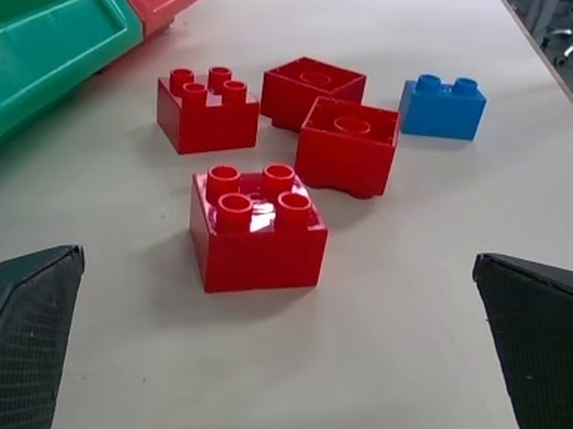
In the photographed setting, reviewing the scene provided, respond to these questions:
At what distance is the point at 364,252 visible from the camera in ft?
0.60

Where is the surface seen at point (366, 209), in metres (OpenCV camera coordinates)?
(0.027, -0.002, 0.205)

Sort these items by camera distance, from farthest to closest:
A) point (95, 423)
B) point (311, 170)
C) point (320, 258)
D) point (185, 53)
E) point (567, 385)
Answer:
point (185, 53) > point (311, 170) > point (320, 258) > point (95, 423) > point (567, 385)

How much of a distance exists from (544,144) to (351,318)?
0.527ft

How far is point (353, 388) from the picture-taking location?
0.14m

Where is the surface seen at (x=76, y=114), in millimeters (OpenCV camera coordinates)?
(-89, -42, 241)

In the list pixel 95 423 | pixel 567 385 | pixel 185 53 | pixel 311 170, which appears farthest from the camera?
pixel 185 53

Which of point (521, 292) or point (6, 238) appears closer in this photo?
point (521, 292)

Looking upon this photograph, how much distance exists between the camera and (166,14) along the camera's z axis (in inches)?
11.06

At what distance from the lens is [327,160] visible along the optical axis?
0.670 ft

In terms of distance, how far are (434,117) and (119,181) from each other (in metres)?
0.14

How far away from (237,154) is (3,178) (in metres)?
0.09

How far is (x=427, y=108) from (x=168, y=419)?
0.18m

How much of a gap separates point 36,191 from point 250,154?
0.268 ft

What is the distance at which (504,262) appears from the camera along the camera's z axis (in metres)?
0.10

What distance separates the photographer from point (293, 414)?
0.417ft

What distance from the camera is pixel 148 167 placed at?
0.21 m

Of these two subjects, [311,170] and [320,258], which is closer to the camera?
[320,258]

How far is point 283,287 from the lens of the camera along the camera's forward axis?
0.16 m

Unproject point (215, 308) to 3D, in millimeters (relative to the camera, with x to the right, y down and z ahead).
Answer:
(-19, 25, 153)

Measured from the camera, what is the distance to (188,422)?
12.2cm

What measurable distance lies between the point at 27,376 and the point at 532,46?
41.0 cm

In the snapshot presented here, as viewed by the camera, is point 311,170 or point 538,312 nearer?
point 538,312
